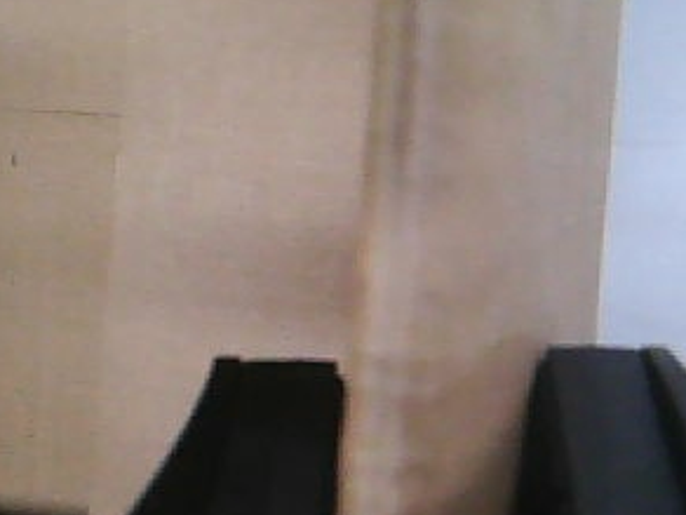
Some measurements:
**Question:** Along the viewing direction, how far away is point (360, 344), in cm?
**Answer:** 8.0 centimeters.

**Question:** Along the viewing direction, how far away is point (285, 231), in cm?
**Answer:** 33.5 centimeters.

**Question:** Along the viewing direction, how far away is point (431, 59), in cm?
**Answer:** 7.6 centimeters.

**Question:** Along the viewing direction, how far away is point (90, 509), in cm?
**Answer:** 35.8 centimeters.

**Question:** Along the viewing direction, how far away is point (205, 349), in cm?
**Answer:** 34.2 centimeters.

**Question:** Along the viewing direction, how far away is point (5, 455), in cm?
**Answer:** 36.7 centimeters.

